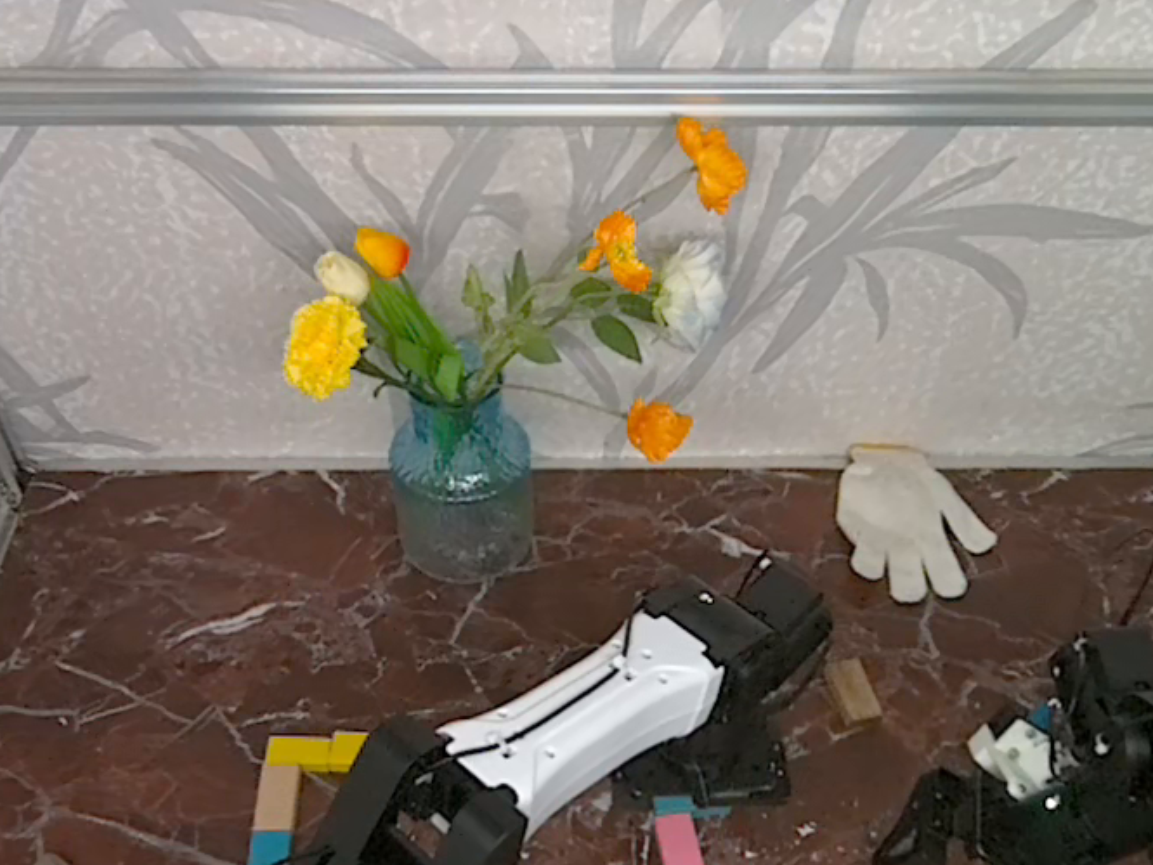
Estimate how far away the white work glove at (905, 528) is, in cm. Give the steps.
True span ≈ 16.9 cm
Opposite edges: (847, 462), (963, 593)
Apparent span = √((963 − 847)² + (593 − 462)²) = 175 px
Focal length ≈ 1280 px
Distance from the camera = focal length × true span ÷ apparent span = 1280 × 16.9 ÷ 175 = 123.6 cm
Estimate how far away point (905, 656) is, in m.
1.098
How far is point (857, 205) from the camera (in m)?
1.070
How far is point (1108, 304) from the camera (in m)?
1.147
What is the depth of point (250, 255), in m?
1.094
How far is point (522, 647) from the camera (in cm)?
110.4
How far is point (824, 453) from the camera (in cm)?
127.3
